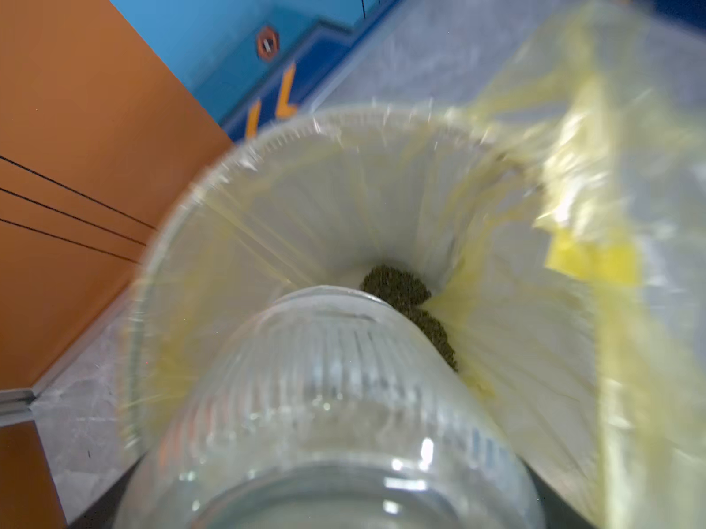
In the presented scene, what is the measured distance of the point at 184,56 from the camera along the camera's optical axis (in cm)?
36.7

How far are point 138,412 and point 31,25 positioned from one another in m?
0.36

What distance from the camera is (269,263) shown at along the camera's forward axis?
10.14 inches

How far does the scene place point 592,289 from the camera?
5.03 inches

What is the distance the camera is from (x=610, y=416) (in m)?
0.12

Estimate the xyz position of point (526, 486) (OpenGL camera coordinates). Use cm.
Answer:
(3.7, -4.5, -6.7)

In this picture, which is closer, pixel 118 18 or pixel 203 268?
pixel 203 268

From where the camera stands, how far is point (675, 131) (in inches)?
4.84

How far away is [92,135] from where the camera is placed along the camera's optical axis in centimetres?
34.8

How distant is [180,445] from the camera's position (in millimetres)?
63

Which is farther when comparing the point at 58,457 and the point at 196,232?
the point at 58,457

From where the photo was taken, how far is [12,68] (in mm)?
265

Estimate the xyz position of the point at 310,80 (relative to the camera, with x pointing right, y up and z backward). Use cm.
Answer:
(-8.1, 31.9, -53.8)

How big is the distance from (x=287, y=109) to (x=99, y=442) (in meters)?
0.63

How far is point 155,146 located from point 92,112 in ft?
0.28

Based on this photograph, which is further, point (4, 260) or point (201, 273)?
point (4, 260)

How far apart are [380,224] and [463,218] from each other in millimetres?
82

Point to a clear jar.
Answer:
(329, 388)
